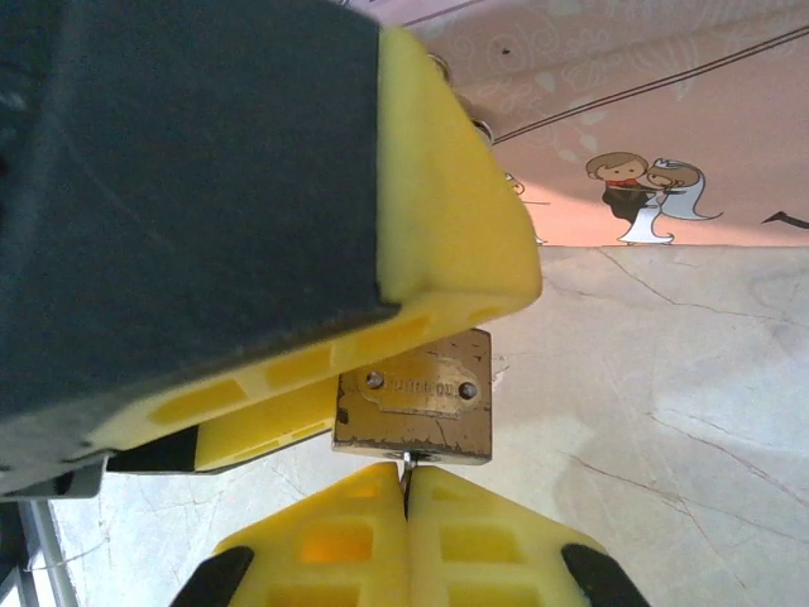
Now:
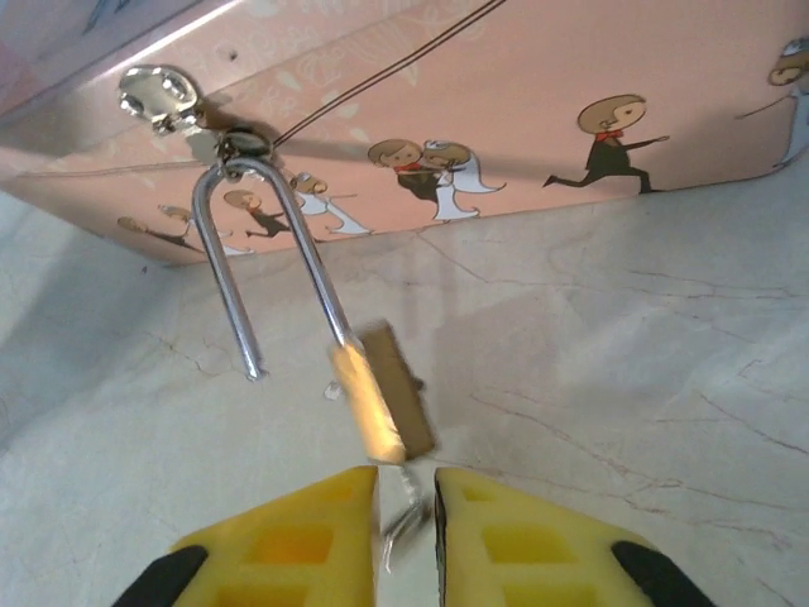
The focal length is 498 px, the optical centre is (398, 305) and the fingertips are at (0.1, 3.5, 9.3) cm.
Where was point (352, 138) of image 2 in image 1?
[579, 145]
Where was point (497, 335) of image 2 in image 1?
[683, 358]
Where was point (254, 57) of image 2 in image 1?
[528, 54]
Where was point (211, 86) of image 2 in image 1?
[466, 77]
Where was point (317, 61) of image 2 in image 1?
[589, 65]
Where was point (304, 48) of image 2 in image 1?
[586, 51]
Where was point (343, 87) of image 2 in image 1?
[600, 94]
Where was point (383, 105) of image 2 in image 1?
[633, 117]
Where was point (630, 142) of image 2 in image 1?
out of view
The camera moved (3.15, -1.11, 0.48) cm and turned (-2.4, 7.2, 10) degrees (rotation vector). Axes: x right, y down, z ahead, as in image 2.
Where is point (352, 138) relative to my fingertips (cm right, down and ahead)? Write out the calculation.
In image 1: (579, 145)
Lens distortion: small
With the camera's turn undone = (579, 145) rotated by (2.4, -7.2, -10) degrees = (482, 104)
Parallax in x = 482 - 352 = 130 px
Pixels from centre = 482 - 398 = 84 px
Depth = (focal length * move right - pixels from centre * move ahead) / parallax = (498 * 3.15 - 84 * 0.48) / 130 = (1568.7 - 40.32) / 130 = 1528.38 / 130 = 11.8 cm
Right of the camera = (x - centre x) * depth / focal length = (352 - 398) * 11.8 / 498 = -1.1 cm
Down from the camera = (y - centre y) * depth / focal length = (138 - 305) * 11.8 / 498 = -4.0 cm
From the fingertips = (right, down, depth) - fingertips = (-1.1, -4.0, 11.8) - (0.1, 3.5, 9.3) = (-1.2, -7.5, 2.5) cm
Between the fingers? no
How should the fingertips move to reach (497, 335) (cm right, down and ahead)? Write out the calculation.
In image 1: (683, 358)
Lens distortion: small
With the camera's turn undone = (683, 358) rotated by (2.4, -7.2, -10) degrees = (608, 293)
Parallax in x = 608 - 497 = 111 px
Pixels from centre = 608 - 398 = 210 px
Depth = (focal length * move right - pixels from centre * move ahead) / parallax = (498 * 3.15 - 210 * 0.48) / 111 = (1568.7 - 100.8) / 111 = 1467.9 / 111 = 13.2 cm
Right of the camera = (x - centre x) * depth / focal length = (497 - 398) * 13.2 / 498 = 2.6 cm
Down from the camera = (y - centre y) * depth / focal length = (335 - 305) * 13.2 / 498 = 0.8 cm
From the fingertips = (right, down, depth) - fingertips = (2.6, 0.8, 13.2) - (0.1, 3.5, 9.3) = (2.5, -2.7, 3.9) cm
Between the fingers? no
